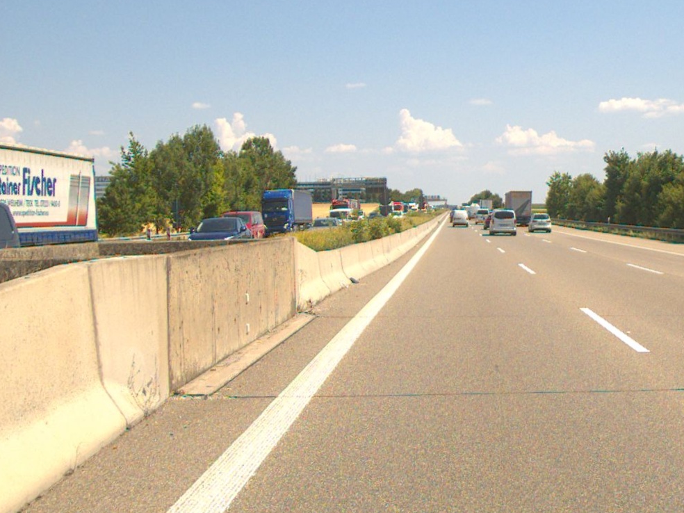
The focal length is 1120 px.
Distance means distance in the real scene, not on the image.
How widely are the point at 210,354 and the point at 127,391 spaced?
2534 millimetres

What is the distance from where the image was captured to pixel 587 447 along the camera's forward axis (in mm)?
7523

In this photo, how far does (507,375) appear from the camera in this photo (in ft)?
36.1

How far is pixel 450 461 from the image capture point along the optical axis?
23.4 ft

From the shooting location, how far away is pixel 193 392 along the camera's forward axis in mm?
9884

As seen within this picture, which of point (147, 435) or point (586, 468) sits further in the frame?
point (147, 435)

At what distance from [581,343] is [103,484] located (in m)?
8.26

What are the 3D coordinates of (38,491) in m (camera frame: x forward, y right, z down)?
(6.21, -1.58, 1.18)

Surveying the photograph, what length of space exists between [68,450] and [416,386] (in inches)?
166

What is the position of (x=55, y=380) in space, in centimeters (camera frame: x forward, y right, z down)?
(717, -173, 72)

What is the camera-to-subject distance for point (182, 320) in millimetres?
9943

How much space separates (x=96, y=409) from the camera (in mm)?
7756

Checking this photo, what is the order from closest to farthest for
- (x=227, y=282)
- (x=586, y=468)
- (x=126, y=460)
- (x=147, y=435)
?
(x=586, y=468), (x=126, y=460), (x=147, y=435), (x=227, y=282)

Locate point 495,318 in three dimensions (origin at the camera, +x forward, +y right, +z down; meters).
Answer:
(17.20, 2.37, 0.91)

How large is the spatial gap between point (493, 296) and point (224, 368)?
435 inches

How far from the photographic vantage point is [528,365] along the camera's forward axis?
1167 cm

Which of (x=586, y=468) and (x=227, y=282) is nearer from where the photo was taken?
(x=586, y=468)

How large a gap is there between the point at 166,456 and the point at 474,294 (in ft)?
50.5

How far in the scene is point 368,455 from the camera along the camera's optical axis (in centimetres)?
737

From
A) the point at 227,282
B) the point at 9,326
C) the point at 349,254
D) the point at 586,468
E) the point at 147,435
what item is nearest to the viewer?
the point at 9,326

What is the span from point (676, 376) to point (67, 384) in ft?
19.9

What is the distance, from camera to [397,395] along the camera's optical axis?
982cm

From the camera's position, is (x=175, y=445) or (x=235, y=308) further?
(x=235, y=308)
